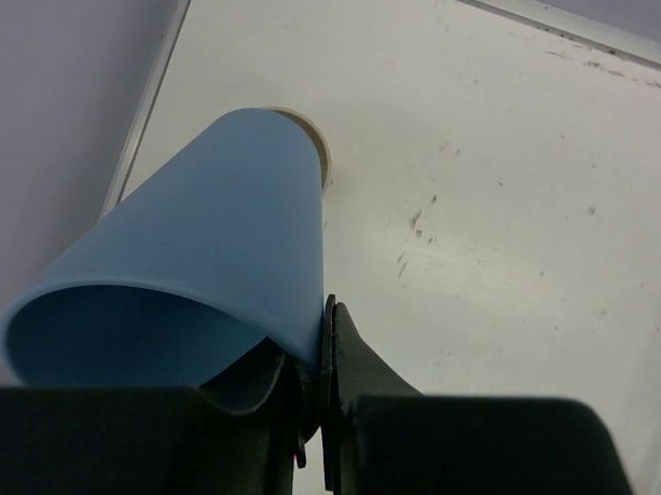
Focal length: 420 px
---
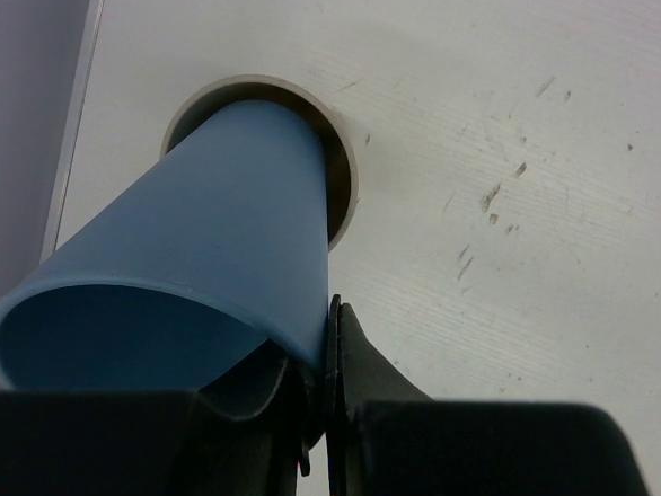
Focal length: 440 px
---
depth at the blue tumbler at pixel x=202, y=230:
4.2 inches
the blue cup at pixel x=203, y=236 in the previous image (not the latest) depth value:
4.2 inches
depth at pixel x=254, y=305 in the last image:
3.7 inches
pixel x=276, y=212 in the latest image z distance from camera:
4.9 inches
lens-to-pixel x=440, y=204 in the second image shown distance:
12.1 inches
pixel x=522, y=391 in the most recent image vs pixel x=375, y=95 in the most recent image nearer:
pixel x=375, y=95 in the most recent image
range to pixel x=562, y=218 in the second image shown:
11.8 inches
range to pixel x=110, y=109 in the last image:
12.6 inches
